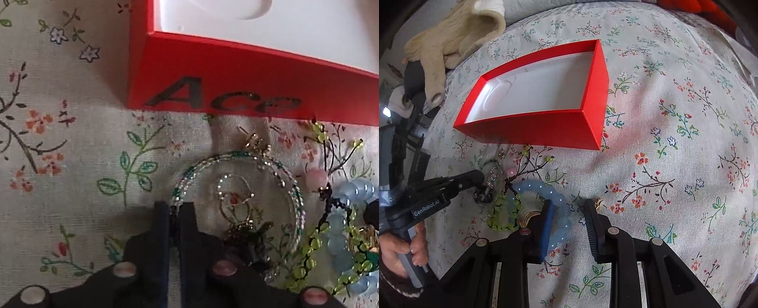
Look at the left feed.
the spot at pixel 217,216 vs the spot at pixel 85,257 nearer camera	spot at pixel 85,257
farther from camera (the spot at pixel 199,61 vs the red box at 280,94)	red box at 280,94
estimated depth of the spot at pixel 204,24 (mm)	109
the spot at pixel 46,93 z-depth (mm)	113
